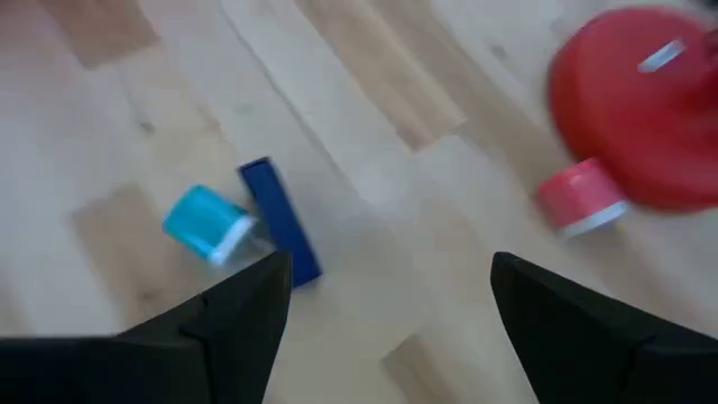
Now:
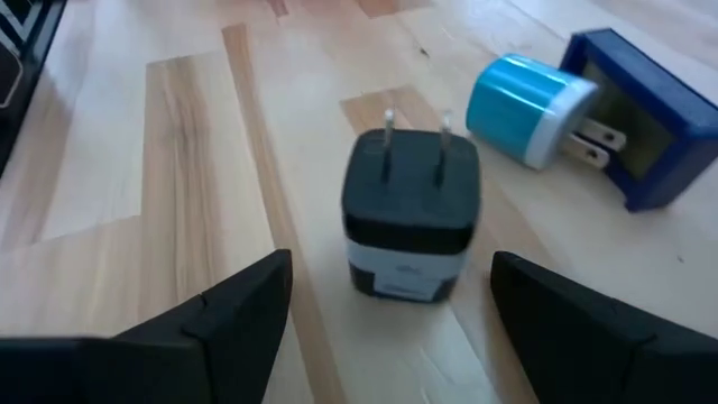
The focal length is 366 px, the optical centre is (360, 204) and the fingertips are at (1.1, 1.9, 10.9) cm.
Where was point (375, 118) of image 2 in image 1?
[102, 231]
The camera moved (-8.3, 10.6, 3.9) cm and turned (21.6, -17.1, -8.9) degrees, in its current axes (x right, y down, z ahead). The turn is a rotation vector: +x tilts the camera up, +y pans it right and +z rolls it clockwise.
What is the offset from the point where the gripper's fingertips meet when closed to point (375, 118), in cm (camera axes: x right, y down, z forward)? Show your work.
In image 1: (102, 231)
Lens distortion: small
Without the rotation = (102, 231) rotated by (-21.6, 17.1, 8.9) degrees = (217, 334)
Parallax in y = 334 - 118 = 216 px
Pixels from centre = 334 - 204 = 130 px
Depth = (focal length × move down - pixels from centre × move ahead) / parallax = (366 × 10.6 - 130 × 3.9) / 216 = (3879.6 - 507) / 216 = 3372.6 / 216 = 15.6 cm
Right of the camera = (x - centre x) × depth / focal length = (375 - 360) × 15.6 / 366 = 0.6 cm
Down from the camera = (y - centre y) × depth / focal length = (118 - 204) × 15.6 / 366 = -3.7 cm
From the fingertips = (right, down, depth) - fingertips = (0.6, -3.7, 15.6) - (1.1, 1.9, 10.9) = (-0.5, -5.6, 4.7) cm
Between the fingers? no
